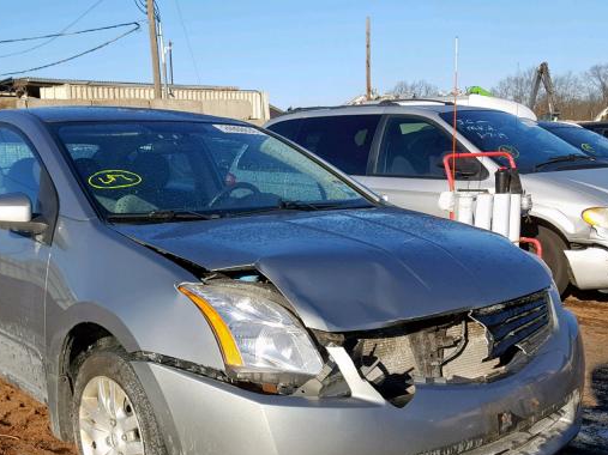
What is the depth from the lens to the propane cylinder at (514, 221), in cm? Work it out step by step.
Edges: (516, 193), (513, 242)
Real size across the view ≈ 36.7 cm
Apparent size = √((516 − 513)² + (242 − 193)²) = 49 px
Focal length ≈ 790 px
Depth = focal length × real size / apparent size = 790 × 36.7 / 49 = 591.7 cm
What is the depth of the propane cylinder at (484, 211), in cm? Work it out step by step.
Edges: (485, 192), (482, 228)
Real size across the view ≈ 27.3 cm
Apparent size = √((485 − 482)² + (228 − 192)²) = 36 px
Depth = focal length × real size / apparent size = 790 × 27.3 / 36 = 599.1 cm
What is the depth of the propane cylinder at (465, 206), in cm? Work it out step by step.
Edges: (467, 191), (464, 223)
Real size across the view ≈ 24.3 cm
Apparent size = √((467 − 464)² + (223 − 191)²) = 32 px
Depth = focal length × real size / apparent size = 790 × 24.3 / 32 = 599.9 cm
